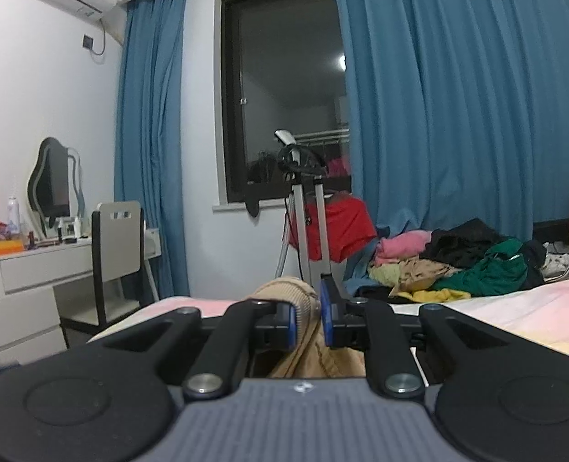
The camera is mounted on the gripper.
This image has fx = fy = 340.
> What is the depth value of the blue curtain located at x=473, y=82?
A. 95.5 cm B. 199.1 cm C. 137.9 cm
C
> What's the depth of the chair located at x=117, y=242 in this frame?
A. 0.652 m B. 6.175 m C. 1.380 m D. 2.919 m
C
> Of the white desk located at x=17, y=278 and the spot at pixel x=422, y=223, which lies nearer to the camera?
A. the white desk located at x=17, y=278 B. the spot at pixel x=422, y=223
A
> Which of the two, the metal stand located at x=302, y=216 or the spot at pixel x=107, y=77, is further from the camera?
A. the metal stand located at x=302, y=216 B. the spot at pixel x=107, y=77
B
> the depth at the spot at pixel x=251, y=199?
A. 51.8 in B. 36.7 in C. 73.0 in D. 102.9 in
C
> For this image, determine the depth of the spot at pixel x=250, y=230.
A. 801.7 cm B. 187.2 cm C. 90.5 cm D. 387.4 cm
B
